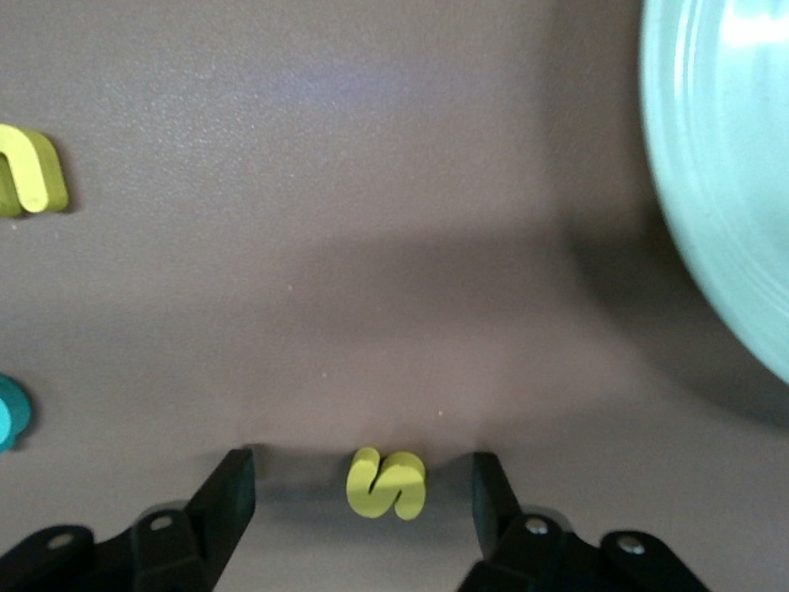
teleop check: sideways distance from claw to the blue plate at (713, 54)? 8.5 cm right
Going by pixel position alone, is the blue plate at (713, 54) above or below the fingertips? above
